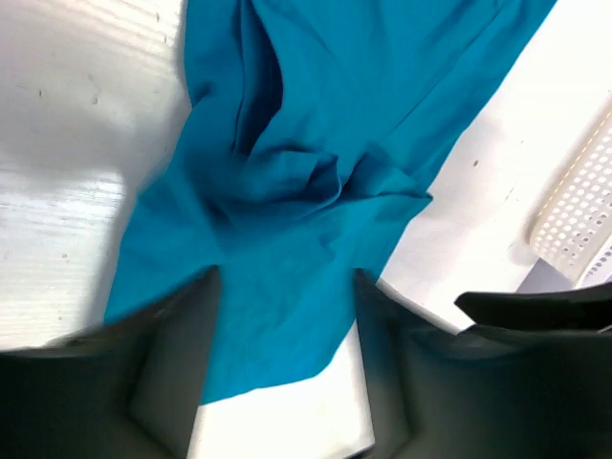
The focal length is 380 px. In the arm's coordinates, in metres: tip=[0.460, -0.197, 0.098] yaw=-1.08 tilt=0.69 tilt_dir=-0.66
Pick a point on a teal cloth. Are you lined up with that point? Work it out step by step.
Teal cloth: pixel (335, 105)
Going straight down, the gripper lands at: (220, 213)
Error right in the image: about 0.070 m
Error up in the image: about 0.041 m
Image right, in the arm's axes = (cos(yaw), sin(yaw)) = (cos(-1.08), sin(-1.08)) = (0.471, -0.882)
Image up, in the arm's axes = (-sin(yaw), cos(yaw)) = (0.882, 0.471)
Move = error right * image right + error up * image up = 0.070 * (0.471, -0.882) + 0.041 * (0.882, 0.471) = (0.069, -0.042) m
New position = tip + move = (0.460, -0.197) + (0.069, -0.042) = (0.529, -0.239) m
Distance to move = sqrt(0.069^2 + (-0.042)^2) = 0.081 m
Lined up (within 0.02 m)? 0.081 >= 0.02, so no
